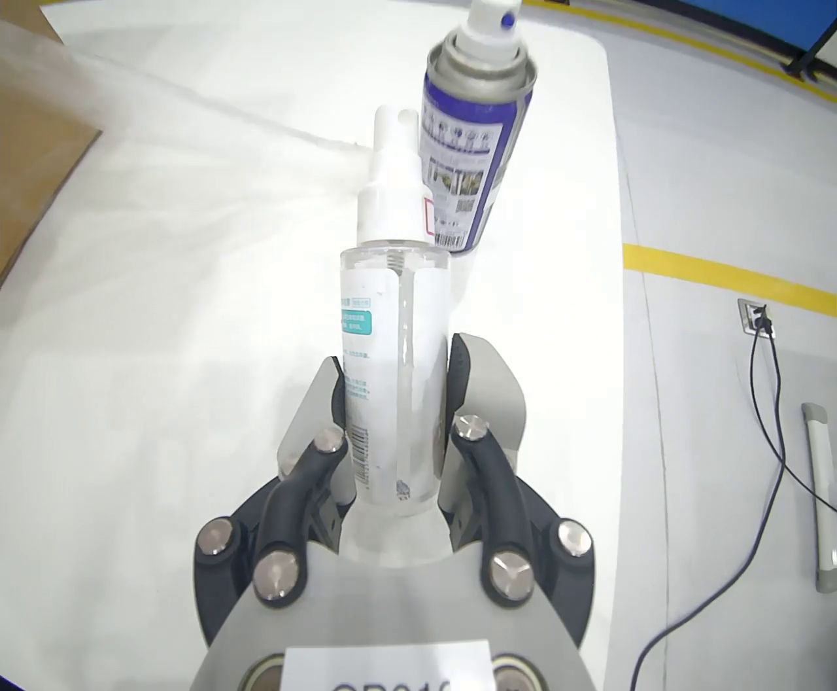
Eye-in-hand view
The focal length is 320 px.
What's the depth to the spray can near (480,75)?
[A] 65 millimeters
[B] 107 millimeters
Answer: B
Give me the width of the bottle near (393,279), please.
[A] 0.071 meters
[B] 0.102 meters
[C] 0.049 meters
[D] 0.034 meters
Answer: D
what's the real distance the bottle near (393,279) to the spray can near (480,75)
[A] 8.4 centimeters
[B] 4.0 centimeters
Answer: A
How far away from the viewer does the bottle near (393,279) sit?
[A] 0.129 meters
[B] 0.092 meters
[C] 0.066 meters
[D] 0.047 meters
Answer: B
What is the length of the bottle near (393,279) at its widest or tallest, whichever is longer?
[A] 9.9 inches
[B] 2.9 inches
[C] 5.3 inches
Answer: C
